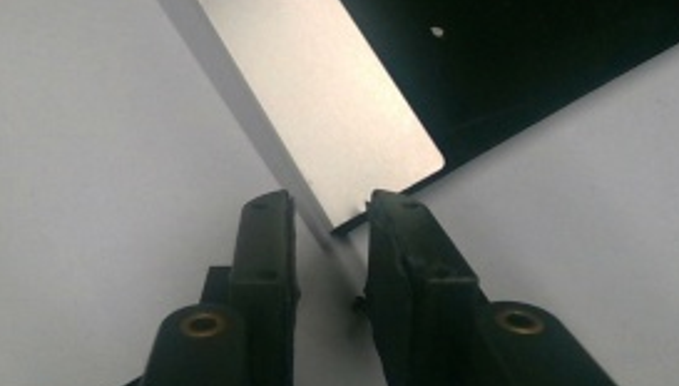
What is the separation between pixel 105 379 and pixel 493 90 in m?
0.107

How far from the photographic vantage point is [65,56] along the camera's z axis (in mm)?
123

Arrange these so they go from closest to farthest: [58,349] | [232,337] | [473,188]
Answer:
1. [232,337]
2. [58,349]
3. [473,188]

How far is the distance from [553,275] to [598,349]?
17mm

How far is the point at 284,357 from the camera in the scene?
6.9cm

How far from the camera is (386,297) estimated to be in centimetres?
8.1

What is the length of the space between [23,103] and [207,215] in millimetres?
51

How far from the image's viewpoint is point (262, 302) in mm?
68

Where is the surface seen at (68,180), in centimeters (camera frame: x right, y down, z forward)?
(-6.0, -0.3, 11.4)

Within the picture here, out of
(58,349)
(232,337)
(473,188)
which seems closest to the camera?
(232,337)

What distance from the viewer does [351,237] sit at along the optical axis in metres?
0.117

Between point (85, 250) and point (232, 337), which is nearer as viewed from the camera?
point (232, 337)

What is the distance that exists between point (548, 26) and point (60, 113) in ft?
0.396

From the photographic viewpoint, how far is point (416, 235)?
0.080m

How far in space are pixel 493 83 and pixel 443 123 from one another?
0.055ft

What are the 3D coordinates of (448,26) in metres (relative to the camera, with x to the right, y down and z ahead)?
(0.027, -0.041, 0.138)

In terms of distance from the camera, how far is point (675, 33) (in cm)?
14.6

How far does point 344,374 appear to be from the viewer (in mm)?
108

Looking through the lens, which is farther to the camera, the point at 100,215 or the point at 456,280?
the point at 100,215

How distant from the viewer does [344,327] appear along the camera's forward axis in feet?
0.365

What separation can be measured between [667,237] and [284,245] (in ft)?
0.310

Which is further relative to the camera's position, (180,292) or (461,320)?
(180,292)

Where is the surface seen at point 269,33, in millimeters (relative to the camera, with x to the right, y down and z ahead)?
(-17, -39, 131)
